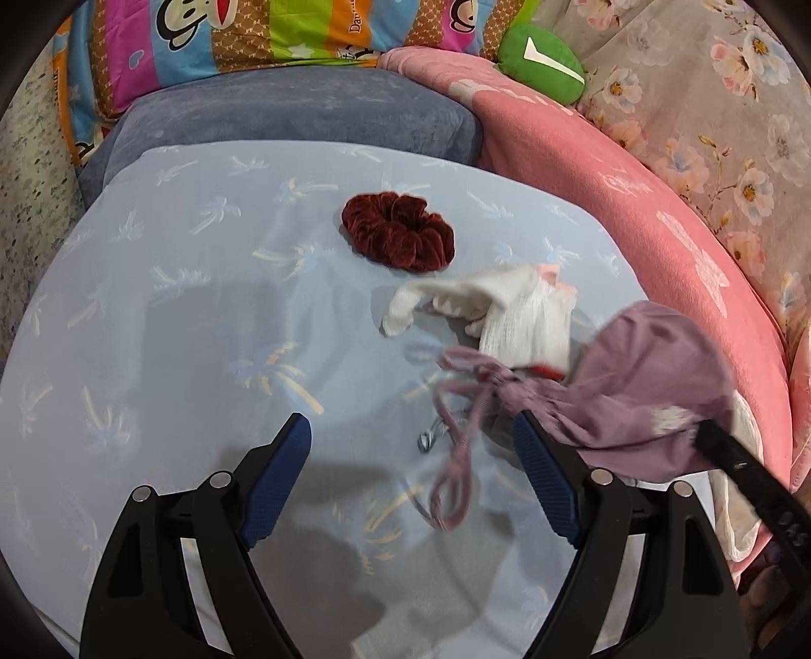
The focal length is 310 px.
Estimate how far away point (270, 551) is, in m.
0.106
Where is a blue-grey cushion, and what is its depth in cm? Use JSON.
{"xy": [304, 116], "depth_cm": 36.9}
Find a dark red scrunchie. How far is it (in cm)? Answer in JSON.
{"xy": [398, 230], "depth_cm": 20.0}
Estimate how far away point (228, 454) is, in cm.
12.5
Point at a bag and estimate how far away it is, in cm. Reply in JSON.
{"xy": [654, 385], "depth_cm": 13.8}
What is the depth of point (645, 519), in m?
0.054
